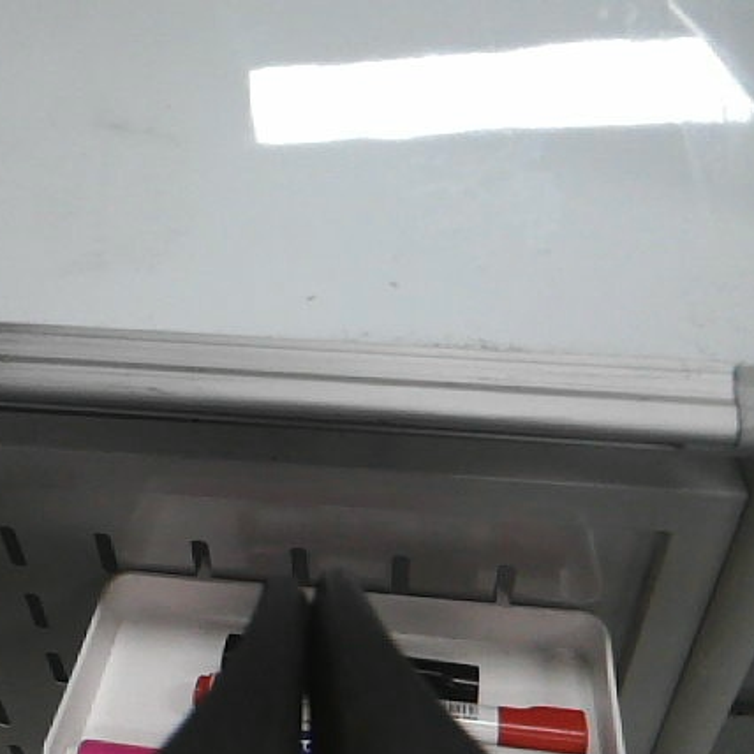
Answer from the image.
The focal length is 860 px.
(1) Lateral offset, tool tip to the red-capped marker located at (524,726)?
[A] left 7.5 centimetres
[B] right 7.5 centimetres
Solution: [B]
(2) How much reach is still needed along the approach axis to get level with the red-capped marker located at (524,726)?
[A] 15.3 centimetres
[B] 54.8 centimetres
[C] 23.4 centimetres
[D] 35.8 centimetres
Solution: [A]
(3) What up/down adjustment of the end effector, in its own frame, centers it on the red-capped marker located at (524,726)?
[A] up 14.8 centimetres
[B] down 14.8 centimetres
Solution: [B]
